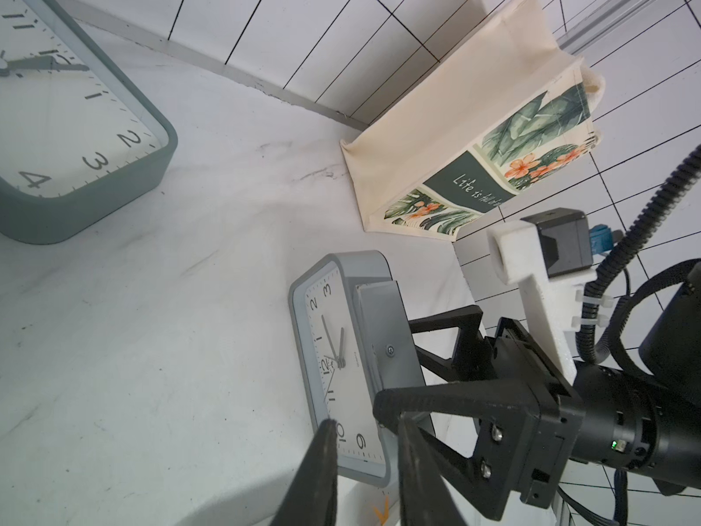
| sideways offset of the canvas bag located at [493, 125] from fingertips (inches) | right 5.4 |
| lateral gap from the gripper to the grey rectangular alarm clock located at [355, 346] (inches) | left 0.1 |
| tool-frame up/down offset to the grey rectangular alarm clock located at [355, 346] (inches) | down 1.8 |
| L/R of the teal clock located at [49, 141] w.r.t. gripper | left |
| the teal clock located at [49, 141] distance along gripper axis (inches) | 3.8 |
